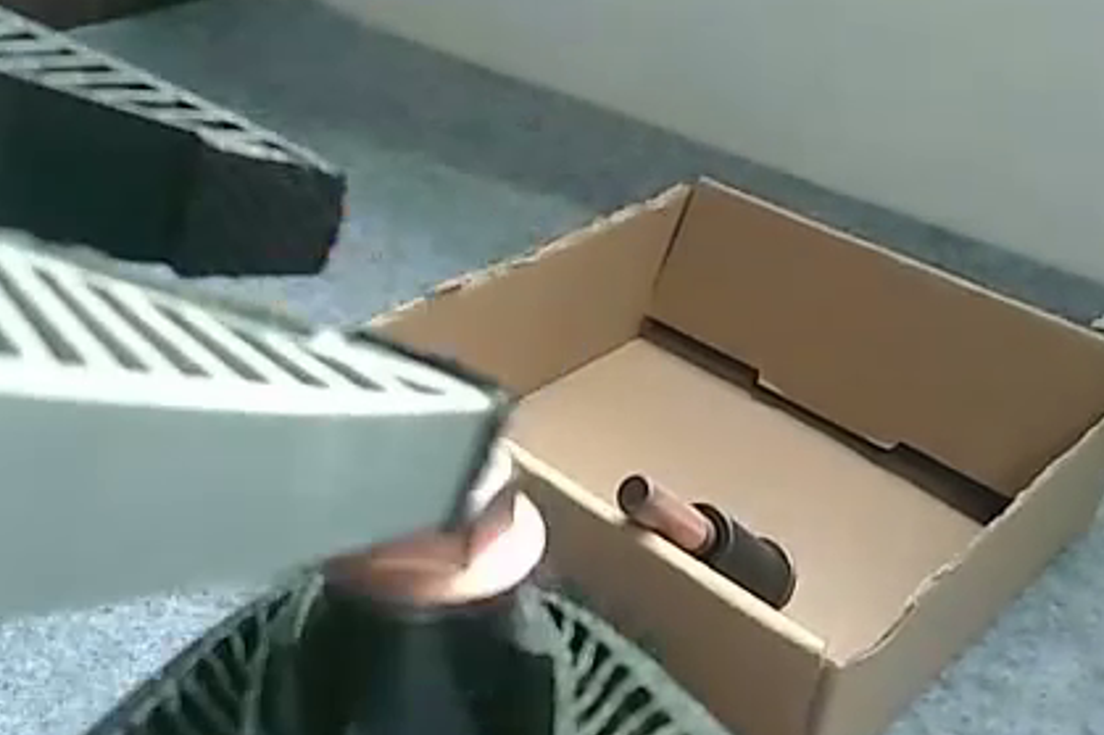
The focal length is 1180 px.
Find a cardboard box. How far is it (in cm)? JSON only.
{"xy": [920, 430], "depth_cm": 34.4}
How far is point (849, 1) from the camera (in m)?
0.483
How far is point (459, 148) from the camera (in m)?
0.550
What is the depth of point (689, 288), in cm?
39.4
